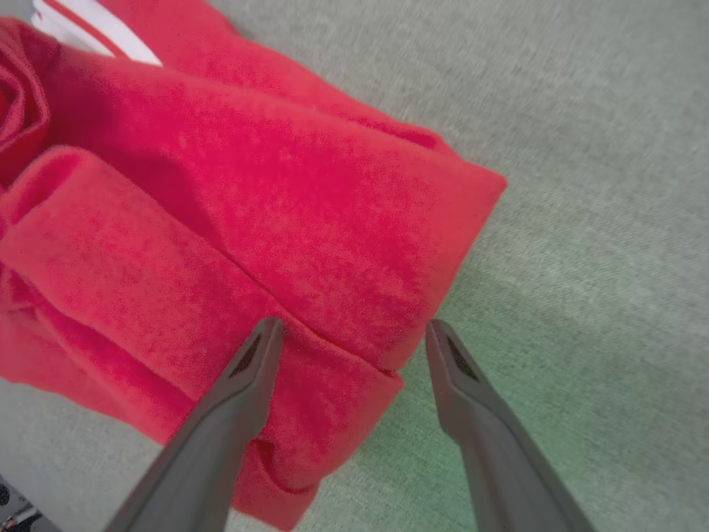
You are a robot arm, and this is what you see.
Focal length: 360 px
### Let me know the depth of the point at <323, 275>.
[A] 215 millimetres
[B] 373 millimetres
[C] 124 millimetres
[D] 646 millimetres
C

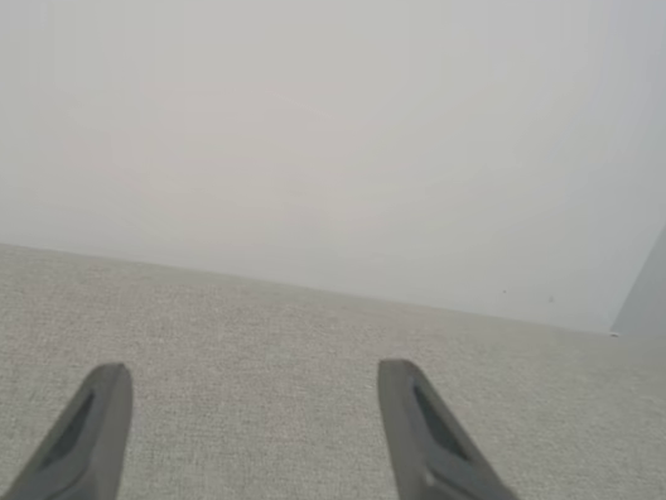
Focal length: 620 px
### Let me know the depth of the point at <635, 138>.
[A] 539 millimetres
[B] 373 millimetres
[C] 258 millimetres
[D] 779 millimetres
D

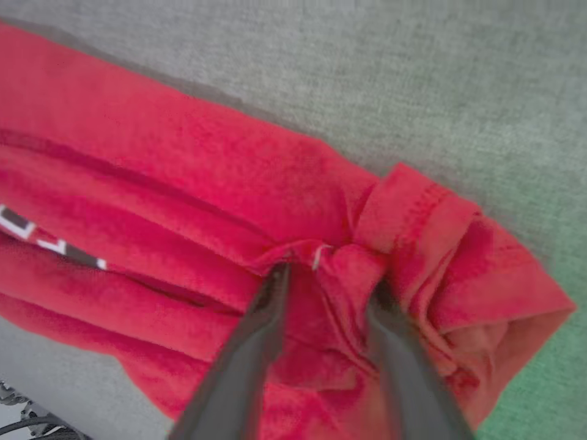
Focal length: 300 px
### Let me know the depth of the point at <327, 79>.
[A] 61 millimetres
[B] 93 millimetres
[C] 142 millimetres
B

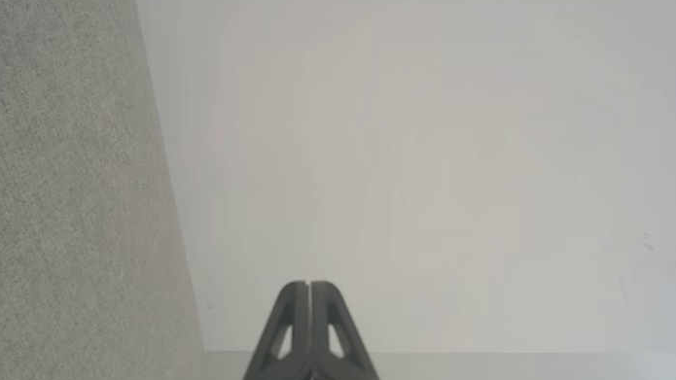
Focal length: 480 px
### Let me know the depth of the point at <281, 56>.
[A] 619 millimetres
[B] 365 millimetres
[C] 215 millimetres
A

